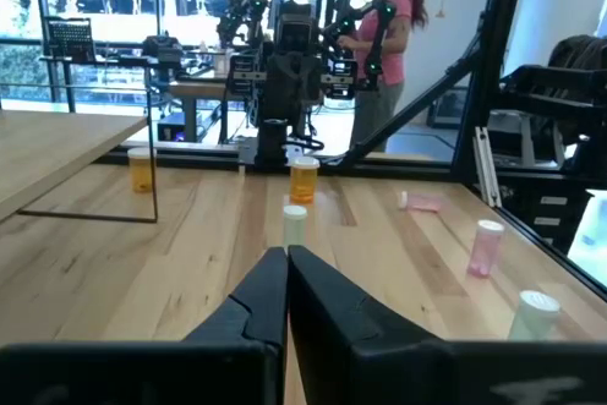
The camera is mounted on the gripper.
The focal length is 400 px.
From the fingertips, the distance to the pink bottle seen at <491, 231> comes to 16.1 in.
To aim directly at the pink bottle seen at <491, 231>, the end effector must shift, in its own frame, down.
